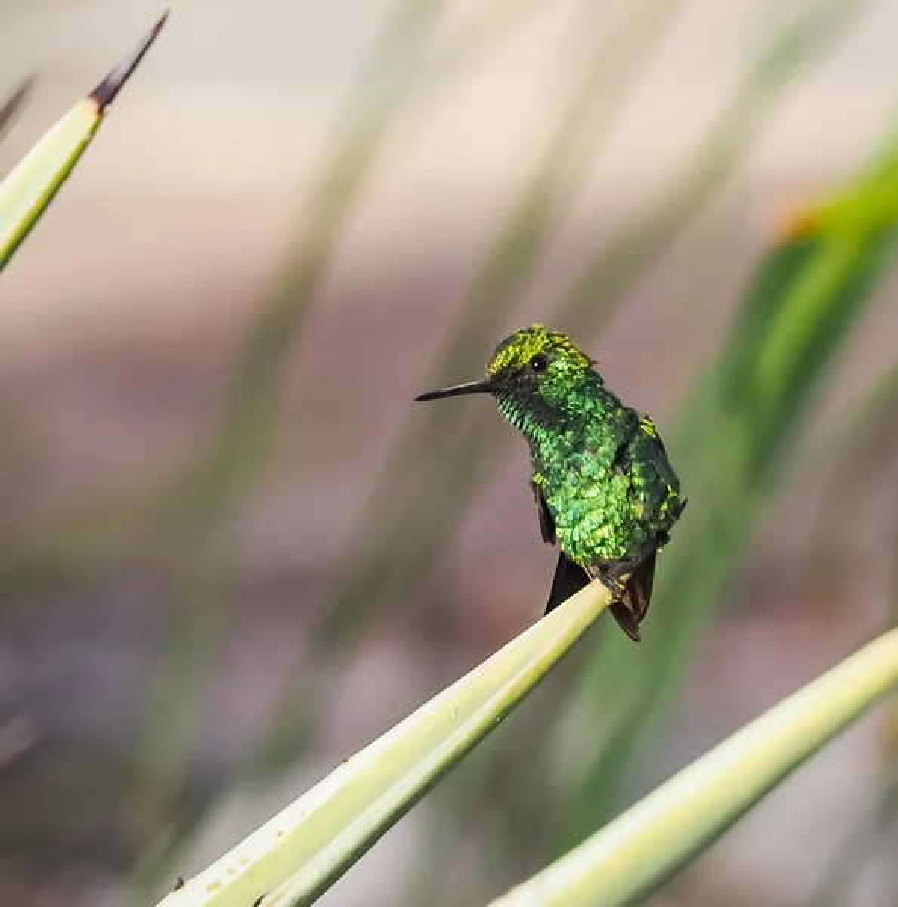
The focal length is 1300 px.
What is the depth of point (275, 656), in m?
0.357
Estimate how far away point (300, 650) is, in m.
0.358
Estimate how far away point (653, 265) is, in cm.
35.8
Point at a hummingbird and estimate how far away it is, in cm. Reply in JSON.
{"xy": [585, 467], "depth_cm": 26.4}
